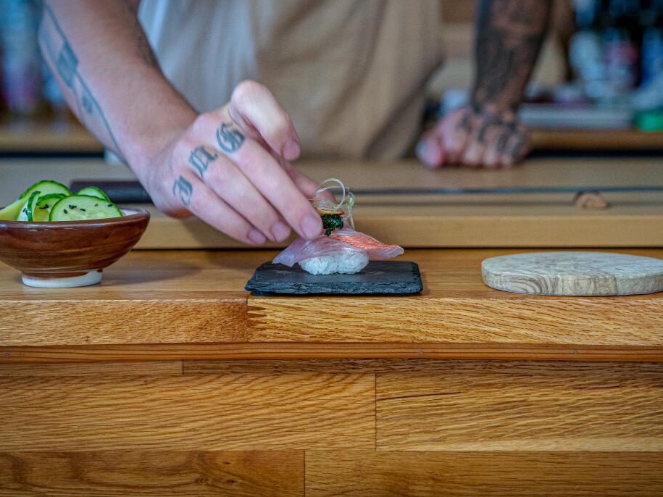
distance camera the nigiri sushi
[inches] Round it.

about 30 in

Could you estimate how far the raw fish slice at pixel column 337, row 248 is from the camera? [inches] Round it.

about 30 in

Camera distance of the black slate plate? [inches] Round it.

about 29 in

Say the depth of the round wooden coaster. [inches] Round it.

about 29 in

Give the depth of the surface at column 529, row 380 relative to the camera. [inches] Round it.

about 29 in

